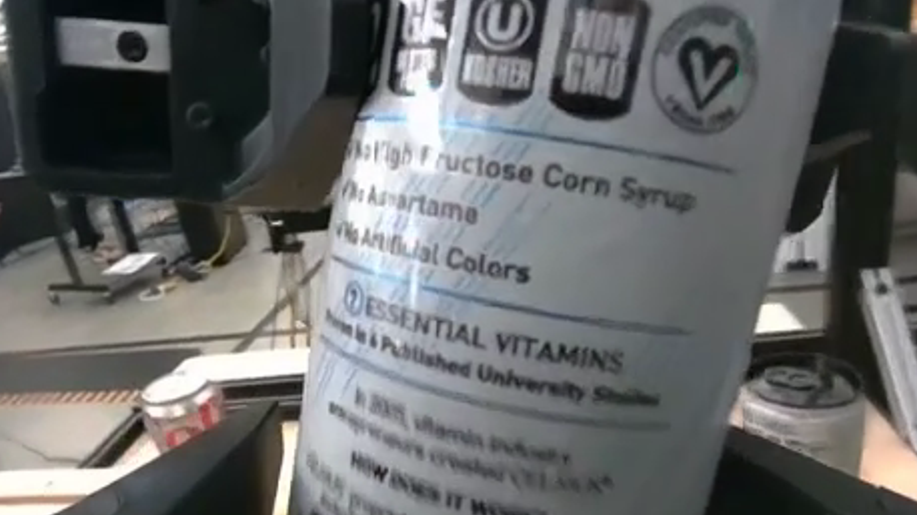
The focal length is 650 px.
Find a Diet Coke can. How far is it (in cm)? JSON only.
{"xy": [181, 399], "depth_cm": 52.2}
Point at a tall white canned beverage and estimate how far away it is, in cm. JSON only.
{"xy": [563, 189], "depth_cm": 5.9}
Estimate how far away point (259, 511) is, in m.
0.095
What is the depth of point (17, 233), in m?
4.873
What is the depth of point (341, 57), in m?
0.068
